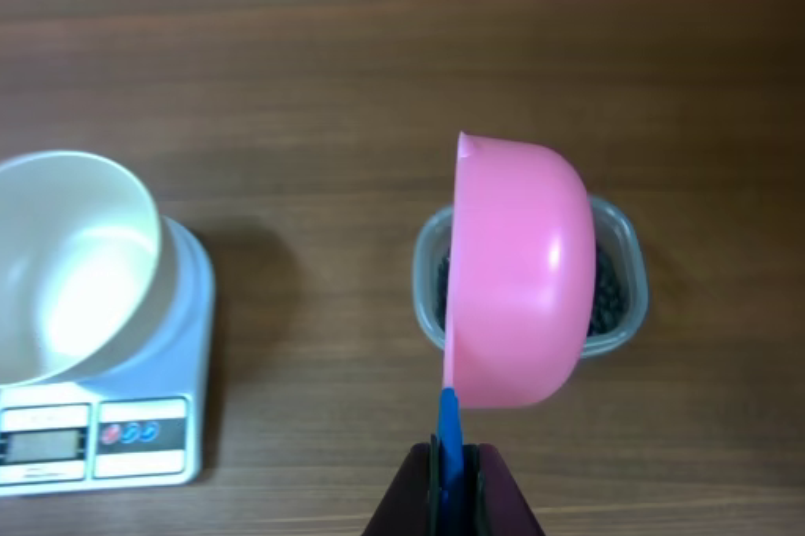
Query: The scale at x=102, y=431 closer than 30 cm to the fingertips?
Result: No
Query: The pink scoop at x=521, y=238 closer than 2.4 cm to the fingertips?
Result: No
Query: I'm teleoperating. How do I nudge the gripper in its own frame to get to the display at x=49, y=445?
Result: Left by 30.0 cm / down by 19.3 cm / forward by 21.4 cm
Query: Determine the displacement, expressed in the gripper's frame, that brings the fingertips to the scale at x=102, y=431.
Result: Left by 26.2 cm / down by 18.5 cm / forward by 22.0 cm
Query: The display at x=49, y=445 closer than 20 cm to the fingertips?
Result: No
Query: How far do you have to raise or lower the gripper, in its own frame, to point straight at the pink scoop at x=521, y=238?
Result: Up by 3.5 cm
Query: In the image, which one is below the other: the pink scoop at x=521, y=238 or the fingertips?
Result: The fingertips
